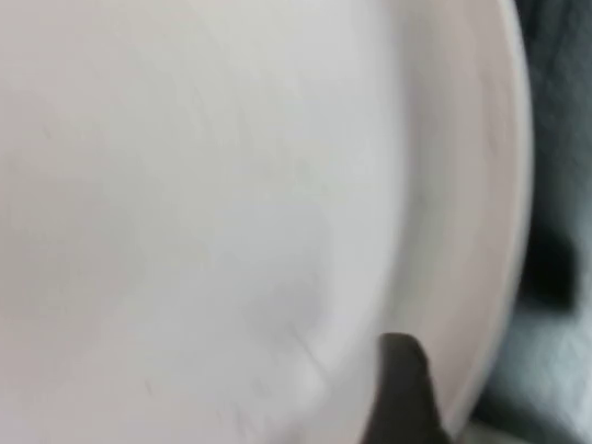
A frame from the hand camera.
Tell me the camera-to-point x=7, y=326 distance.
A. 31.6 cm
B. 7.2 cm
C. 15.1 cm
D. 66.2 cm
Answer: C. 15.1 cm
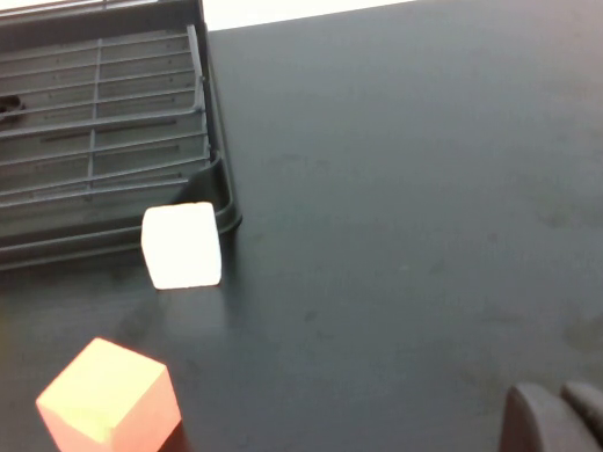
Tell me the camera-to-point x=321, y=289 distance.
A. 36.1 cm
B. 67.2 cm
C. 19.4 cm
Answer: A. 36.1 cm
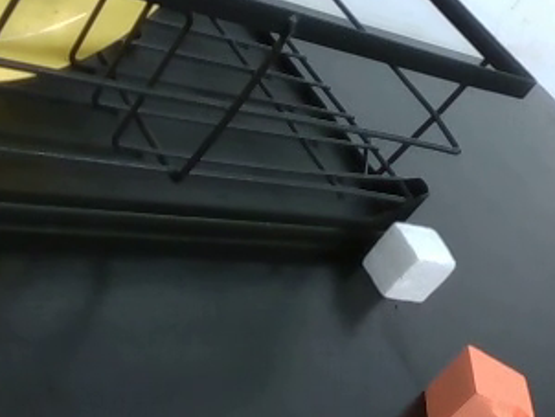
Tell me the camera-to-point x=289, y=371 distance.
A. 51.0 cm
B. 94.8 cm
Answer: A. 51.0 cm
